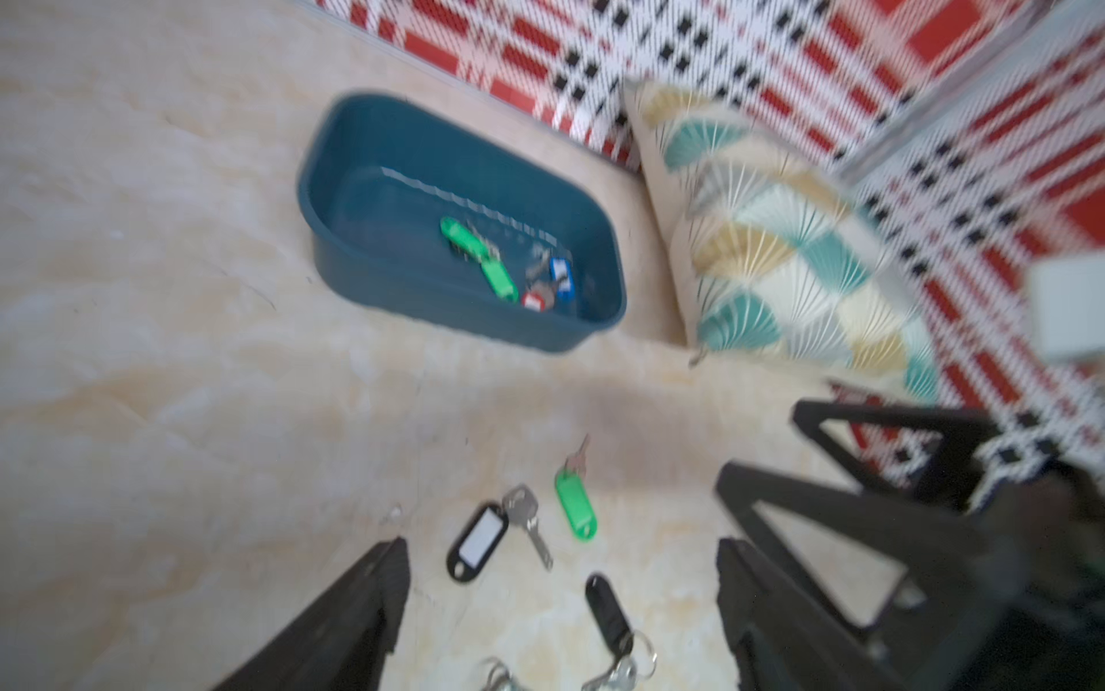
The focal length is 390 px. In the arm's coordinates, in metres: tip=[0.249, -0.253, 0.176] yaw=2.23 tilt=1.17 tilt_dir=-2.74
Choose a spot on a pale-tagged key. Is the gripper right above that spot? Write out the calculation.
Pale-tagged key: pixel (519, 502)
Where the gripper would land: (401, 606)
Gap right in the image ≈ 0.067 m
Gap up in the image ≈ 0.060 m
Image right, in the arm's axes = (cos(yaw), sin(yaw)) = (cos(2.23), sin(2.23)) = (-0.612, 0.790)
Image up, in the arm's axes = (-sin(yaw), cos(yaw)) = (-0.790, -0.612)
Move = gap right * image right + gap up * image up = 0.067 * (-0.612, 0.790) + 0.060 * (-0.790, -0.612) = (-0.088, 0.016) m
Goal = tip + move = (0.249, -0.253) + (-0.088, 0.016) = (0.161, -0.237) m
Length of the move = sqrt((-0.088)^2 + 0.016^2) = 0.089 m
Lined up (within 0.02 m)? 0.089 >= 0.02, so no
